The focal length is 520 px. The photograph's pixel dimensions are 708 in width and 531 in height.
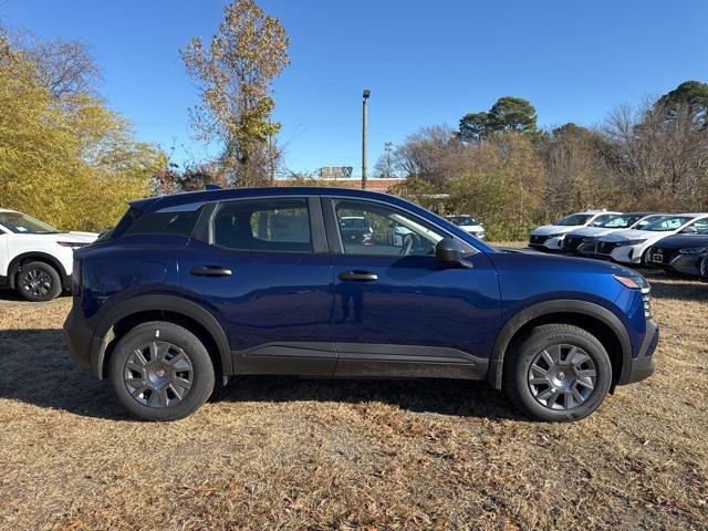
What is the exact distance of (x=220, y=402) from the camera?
4.18 meters

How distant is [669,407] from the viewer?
13.4ft

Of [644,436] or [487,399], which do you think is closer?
[644,436]

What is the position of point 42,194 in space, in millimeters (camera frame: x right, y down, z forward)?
(-6561, -1503, 11000)

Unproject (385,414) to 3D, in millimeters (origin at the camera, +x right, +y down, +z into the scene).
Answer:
(236, 1114, 3908)

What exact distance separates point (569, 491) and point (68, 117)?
56.7ft

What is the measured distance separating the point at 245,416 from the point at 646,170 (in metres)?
34.1

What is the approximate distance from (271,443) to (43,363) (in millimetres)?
2989

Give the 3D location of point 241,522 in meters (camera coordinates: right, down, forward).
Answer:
(-0.57, 1.30, 2.64)

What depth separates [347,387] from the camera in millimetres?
4453

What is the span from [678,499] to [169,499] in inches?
109

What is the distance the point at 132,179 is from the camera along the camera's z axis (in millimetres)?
16438

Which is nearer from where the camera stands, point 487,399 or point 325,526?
point 325,526

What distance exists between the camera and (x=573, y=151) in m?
42.6

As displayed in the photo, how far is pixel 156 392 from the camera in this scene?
12.4 ft

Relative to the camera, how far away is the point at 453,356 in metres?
3.68

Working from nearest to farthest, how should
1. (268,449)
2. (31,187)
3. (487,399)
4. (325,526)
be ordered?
1. (325,526)
2. (268,449)
3. (487,399)
4. (31,187)

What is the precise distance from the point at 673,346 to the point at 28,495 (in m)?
6.08

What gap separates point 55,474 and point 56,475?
18 mm

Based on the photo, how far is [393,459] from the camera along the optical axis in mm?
3256

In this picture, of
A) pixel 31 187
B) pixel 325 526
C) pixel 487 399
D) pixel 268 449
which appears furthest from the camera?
pixel 31 187

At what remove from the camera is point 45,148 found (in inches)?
416
